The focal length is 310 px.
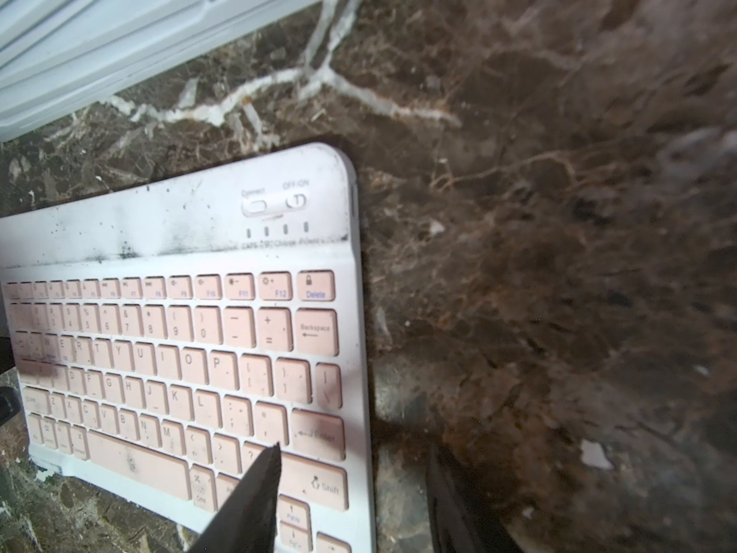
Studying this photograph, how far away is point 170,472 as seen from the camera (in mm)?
129

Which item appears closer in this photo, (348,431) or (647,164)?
(647,164)

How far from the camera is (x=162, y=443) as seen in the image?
130 millimetres

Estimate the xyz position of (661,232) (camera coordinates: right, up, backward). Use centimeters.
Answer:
(6.4, 0.9, -7.2)

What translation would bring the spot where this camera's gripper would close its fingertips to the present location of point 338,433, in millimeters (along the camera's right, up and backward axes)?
(-5, 6, -4)

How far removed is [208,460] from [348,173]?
0.383ft

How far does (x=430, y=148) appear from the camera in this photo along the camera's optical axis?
0.288ft

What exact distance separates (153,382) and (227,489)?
5.4 cm

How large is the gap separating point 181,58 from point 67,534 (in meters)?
0.289

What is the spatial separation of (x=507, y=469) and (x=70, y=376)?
8.21 inches

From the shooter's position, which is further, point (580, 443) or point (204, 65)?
point (204, 65)

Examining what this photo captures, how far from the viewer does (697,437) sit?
73 millimetres

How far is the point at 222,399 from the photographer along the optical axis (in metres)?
0.113

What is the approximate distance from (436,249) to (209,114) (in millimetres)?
98

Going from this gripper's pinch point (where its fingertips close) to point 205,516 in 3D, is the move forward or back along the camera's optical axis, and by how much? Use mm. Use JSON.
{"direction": "forward", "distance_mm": 30}

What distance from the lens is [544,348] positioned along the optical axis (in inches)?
3.23

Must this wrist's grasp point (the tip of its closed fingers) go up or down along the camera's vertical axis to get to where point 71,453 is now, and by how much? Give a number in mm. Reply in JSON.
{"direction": "down", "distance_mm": 41}

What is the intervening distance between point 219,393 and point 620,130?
14.0cm

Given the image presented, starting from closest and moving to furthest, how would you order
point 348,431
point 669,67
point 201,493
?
point 669,67, point 348,431, point 201,493

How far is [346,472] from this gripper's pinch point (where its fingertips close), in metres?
0.009

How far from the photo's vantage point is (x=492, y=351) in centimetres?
8.7

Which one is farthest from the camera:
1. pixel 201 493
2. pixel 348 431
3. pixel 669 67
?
pixel 201 493

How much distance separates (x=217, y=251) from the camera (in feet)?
0.362

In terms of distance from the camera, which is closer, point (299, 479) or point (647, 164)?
point (647, 164)

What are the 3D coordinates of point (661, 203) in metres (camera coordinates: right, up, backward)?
(0.063, 0.015, -0.071)

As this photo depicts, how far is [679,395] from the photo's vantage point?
0.073 meters

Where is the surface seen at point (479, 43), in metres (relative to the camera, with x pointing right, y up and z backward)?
(0.028, 0.055, -0.081)
